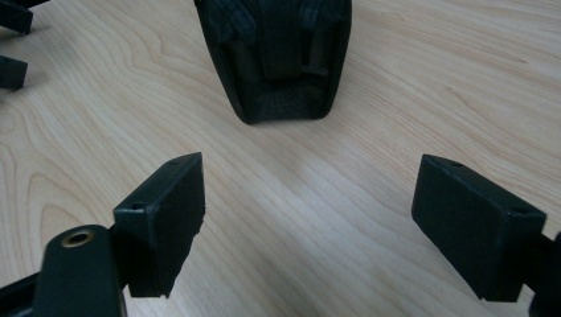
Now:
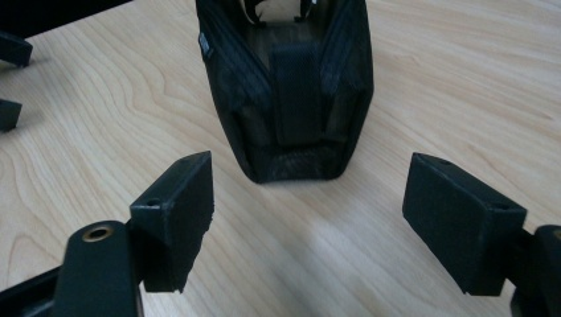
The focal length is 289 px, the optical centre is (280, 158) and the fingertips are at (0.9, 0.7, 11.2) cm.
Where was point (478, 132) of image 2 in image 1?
[455, 76]
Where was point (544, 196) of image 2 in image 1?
[512, 126]
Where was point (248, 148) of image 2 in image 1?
[238, 85]
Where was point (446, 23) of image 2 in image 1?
out of view
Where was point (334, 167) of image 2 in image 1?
[319, 105]
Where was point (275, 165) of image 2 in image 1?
[264, 104]
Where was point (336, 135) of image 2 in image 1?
[318, 69]
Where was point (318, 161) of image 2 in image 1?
[303, 99]
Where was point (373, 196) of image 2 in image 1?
[356, 131]
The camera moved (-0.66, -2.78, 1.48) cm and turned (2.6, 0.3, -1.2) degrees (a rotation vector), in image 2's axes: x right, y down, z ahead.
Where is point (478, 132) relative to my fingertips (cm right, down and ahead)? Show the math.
In image 1: (455, 76)
Lens distortion: small
Without the rotation = (455, 76) rotated by (-2.6, -0.3, 1.2) degrees = (452, 94)
Disparity in y = 94 - 132 = -38 px
Pixels from centre = 94 - 158 = -64 px
Depth = (focal length * move down - pixels from centre * move ahead) / disparity = (289 * (-2.78) - (-64) * 1.48) / (-38) = (-803.42 - (-94.72)) / (-38) = -708.7 / (-38) = 18.7 cm
Right of the camera: about 13.0 cm
Down from the camera: about -1.7 cm
Offset = (right, down, depth) - fingertips = (13.0, -1.7, 18.7) - (0.9, 0.7, 11.2) = (12.1, -2.4, 7.5) cm
Between the fingers? no
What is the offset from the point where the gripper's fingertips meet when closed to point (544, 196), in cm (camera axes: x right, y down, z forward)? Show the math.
In image 1: (512, 126)
Lens distortion: small
Without the rotation = (512, 126) rotated by (-2.6, -0.3, 1.2) degrees = (509, 144)
Disparity in y = 144 - 196 = -52 px
Pixels from centre = 144 - 158 = -14 px
Depth = (focal length * move down - pixels from centre * move ahead) / disparity = (289 * (-2.78) - (-14) * 1.48) / (-52) = (-803.42 - (-20.72)) / (-52) = -782.7 / (-52) = 15.1 cm
Right of the camera: about 14.0 cm
Down from the camera: about 2.0 cm
Offset = (right, down, depth) - fingertips = (14.0, 2.0, 15.1) - (0.9, 0.7, 11.2) = (13.1, 1.3, 3.9) cm
Between the fingers? no
